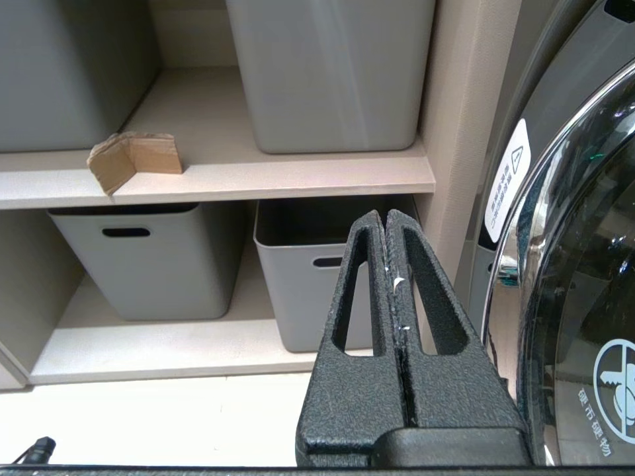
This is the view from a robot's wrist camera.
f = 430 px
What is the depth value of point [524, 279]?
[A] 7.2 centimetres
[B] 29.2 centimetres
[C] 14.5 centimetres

[B] 29.2 centimetres

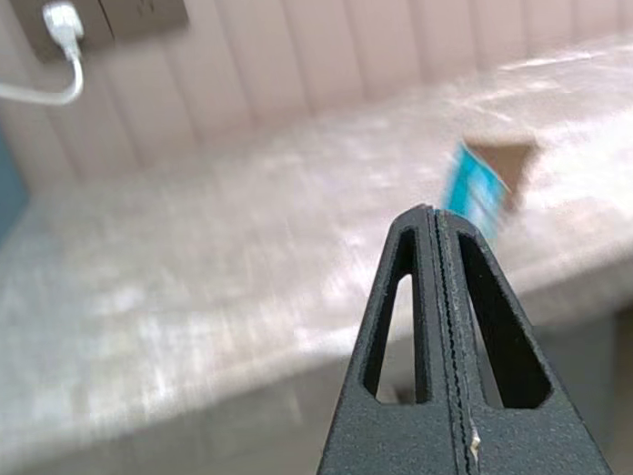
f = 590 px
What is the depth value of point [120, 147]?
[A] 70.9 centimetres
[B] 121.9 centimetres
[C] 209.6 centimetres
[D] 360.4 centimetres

[A] 70.9 centimetres

